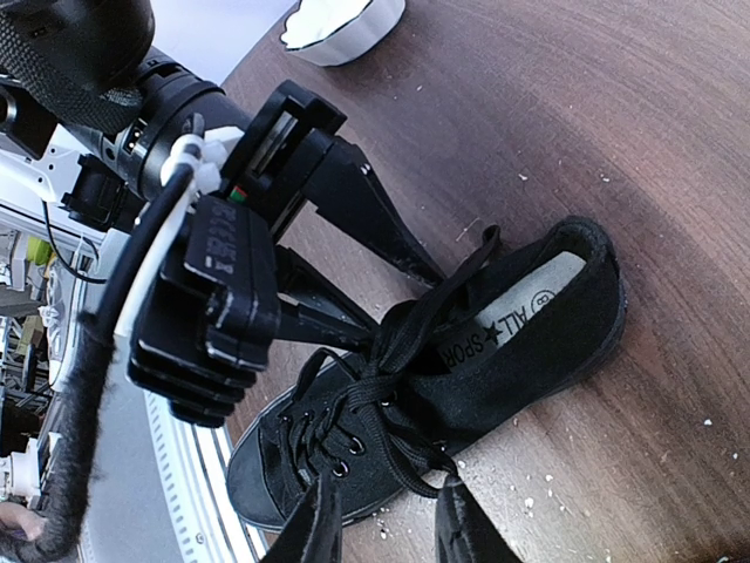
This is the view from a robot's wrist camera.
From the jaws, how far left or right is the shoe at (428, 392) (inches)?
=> From here, 0.6 in right.
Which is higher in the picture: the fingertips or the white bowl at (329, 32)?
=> In the picture, the white bowl at (329, 32) appears higher than the fingertips.
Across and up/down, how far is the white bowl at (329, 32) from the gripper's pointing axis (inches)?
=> The gripper should go 1.9 in left and 6.5 in up.
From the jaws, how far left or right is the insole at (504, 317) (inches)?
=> From here, 1.8 in right.
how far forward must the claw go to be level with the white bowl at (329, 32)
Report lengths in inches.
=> About 12.1 in.
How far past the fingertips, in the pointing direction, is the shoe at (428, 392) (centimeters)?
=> Close to 5.3 cm.
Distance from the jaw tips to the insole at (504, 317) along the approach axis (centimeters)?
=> Around 6.8 cm forward.
